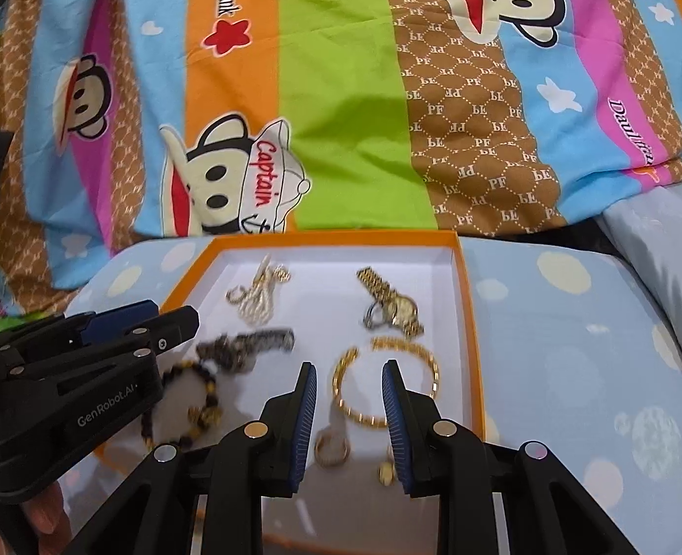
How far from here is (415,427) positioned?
7.5 centimetres

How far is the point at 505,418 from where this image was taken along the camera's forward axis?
0.425 feet

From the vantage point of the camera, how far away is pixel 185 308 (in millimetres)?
151

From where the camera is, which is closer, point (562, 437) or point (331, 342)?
point (562, 437)

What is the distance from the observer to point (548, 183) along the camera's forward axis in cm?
23.0

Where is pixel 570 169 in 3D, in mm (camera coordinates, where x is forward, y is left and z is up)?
(228, -229, 113)

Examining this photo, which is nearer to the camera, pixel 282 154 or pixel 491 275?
pixel 491 275

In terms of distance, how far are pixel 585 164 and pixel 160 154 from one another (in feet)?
1.728

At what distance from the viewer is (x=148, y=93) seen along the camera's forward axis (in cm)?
30.3

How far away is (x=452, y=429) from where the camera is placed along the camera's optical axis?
7.0 cm

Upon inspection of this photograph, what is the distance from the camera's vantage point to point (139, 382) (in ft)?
0.272

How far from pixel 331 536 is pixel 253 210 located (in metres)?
0.329

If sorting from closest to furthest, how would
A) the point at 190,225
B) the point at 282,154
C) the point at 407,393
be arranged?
the point at 407,393
the point at 282,154
the point at 190,225

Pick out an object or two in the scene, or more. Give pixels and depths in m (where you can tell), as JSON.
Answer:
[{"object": "orange-rimmed white box", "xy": [465, 290], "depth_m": 0.172}, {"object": "gold watch", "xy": [393, 304], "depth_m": 0.198}, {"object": "gold bangle", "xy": [435, 375]}, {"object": "light blue dotted cushion", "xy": [592, 360], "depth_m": 0.139}, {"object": "striped cartoon-monkey blanket", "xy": [347, 114], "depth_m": 0.307}, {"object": "dark watch", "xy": [248, 345], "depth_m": 0.185}]

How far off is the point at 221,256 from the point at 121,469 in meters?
0.197

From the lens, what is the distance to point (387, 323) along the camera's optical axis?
0.193 metres

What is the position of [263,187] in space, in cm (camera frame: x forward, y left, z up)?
(35.0, 9.3, 11.0)

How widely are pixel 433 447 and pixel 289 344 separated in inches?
5.19
